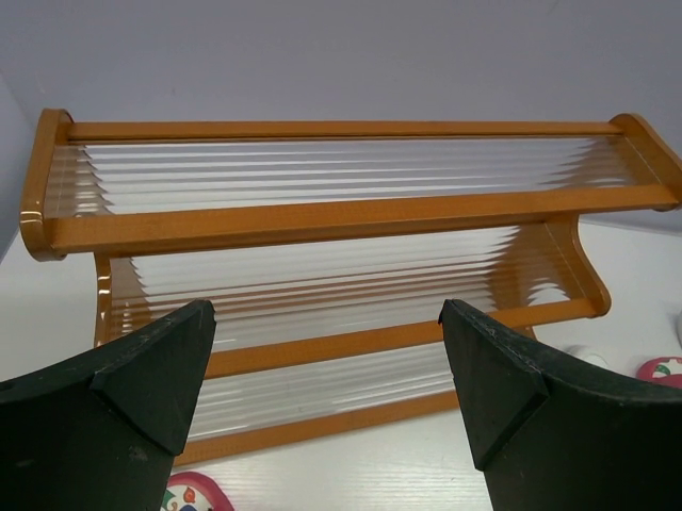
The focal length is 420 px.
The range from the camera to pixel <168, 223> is 25 cm.
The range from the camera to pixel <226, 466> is 44 cm.
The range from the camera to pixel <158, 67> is 53 cm.
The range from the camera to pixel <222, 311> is 53 cm.
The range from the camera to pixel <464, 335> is 13 cm.
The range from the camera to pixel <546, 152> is 37 cm.
